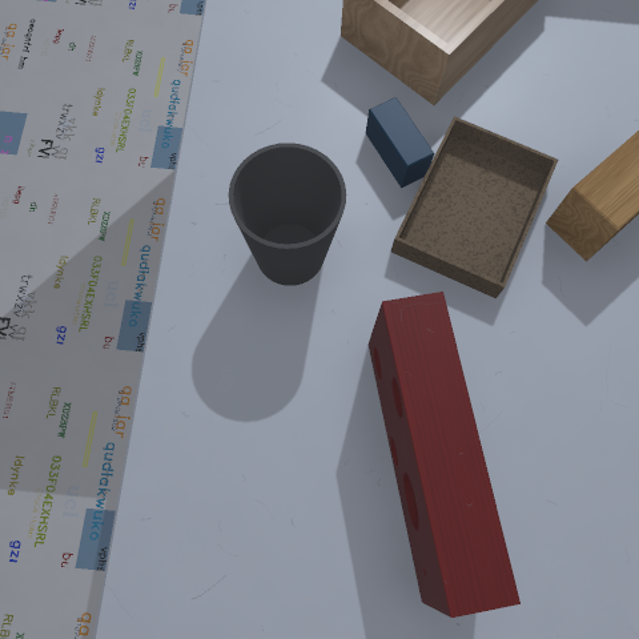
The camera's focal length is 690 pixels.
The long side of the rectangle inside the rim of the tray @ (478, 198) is 111 mm.
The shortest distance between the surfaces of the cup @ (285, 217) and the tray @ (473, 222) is 47 mm.
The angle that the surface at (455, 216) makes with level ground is 0°.
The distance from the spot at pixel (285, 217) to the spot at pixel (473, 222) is 145 mm.
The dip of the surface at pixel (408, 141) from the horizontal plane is 0°.
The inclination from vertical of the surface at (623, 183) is 90°.
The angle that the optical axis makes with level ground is 72°.
